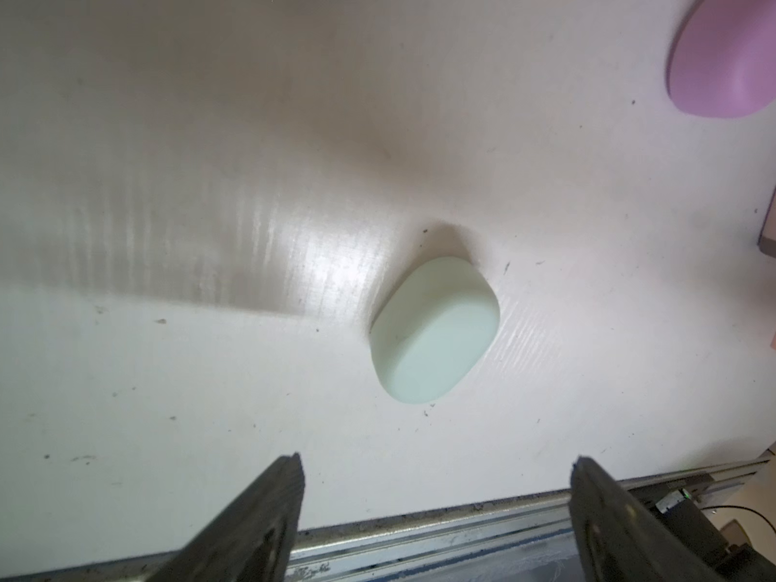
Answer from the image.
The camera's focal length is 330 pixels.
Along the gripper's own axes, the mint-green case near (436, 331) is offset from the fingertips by 0.0 centimetres to the right, 2.2 centimetres up and 3.7 centimetres forward.
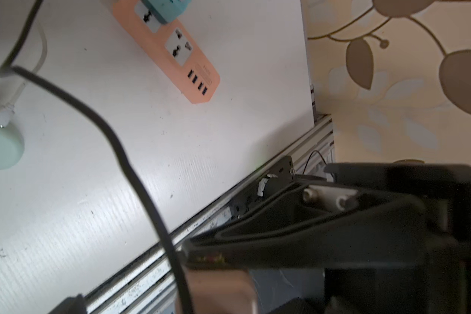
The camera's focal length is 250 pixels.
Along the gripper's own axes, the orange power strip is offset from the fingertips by 3.6 centimetres to the left, 5.7 centimetres up and 29.1 centimetres forward.
